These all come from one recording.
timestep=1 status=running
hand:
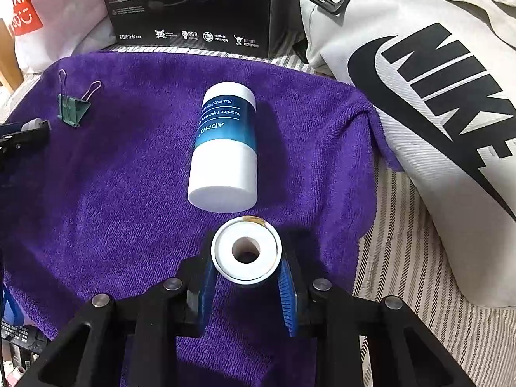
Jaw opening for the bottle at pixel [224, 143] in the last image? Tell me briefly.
Around 3 centimeters across.
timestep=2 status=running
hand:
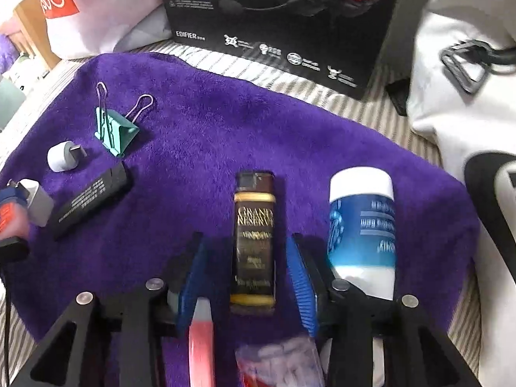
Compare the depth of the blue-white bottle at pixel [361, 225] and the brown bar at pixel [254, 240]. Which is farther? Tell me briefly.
Farther: the brown bar
